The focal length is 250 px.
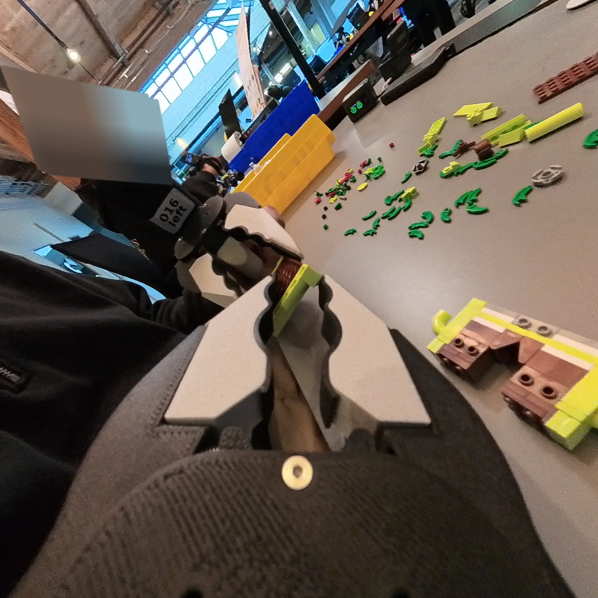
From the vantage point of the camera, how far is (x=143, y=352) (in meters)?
0.268

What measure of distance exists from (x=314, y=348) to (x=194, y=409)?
0.182 meters

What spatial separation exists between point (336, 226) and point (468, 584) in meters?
0.366

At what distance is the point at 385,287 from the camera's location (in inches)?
8.93

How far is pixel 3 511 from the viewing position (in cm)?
12.7

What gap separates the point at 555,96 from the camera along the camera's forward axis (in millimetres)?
230

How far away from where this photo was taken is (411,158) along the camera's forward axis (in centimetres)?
34.4

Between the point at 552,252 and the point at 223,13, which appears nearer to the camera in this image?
the point at 552,252

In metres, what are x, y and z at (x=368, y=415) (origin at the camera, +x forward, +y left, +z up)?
(0.064, -0.018, -0.030)

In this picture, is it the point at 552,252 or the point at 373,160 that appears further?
the point at 373,160

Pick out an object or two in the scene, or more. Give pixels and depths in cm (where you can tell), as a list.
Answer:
- yellow bin (291,171): 58.6 cm
- brown-and-lime sub-build (517,365)

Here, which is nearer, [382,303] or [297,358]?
[382,303]

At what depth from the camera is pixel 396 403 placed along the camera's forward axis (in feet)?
0.220

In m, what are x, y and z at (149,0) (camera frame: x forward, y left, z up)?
(4.055, 2.419, 4.825)

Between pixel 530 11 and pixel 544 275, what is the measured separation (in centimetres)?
52.0

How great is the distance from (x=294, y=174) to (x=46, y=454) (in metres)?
0.602

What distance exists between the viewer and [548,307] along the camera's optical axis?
13.4cm

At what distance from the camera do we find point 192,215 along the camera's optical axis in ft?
0.852
